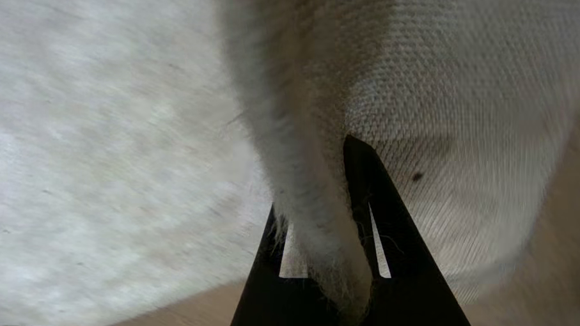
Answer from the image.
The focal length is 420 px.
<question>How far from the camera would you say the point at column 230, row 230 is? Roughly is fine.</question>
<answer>Roughly 43 centimeters from the viewpoint.</answer>
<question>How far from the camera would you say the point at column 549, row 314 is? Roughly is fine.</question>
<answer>Roughly 55 centimeters from the viewpoint.</answer>
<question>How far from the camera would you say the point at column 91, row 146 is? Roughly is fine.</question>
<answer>Roughly 35 centimeters from the viewpoint.</answer>
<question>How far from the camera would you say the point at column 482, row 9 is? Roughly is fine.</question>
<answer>Roughly 24 centimeters from the viewpoint.</answer>
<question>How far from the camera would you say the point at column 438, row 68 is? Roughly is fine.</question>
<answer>Roughly 27 centimeters from the viewpoint.</answer>
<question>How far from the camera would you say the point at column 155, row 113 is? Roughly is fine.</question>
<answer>Roughly 32 centimeters from the viewpoint.</answer>
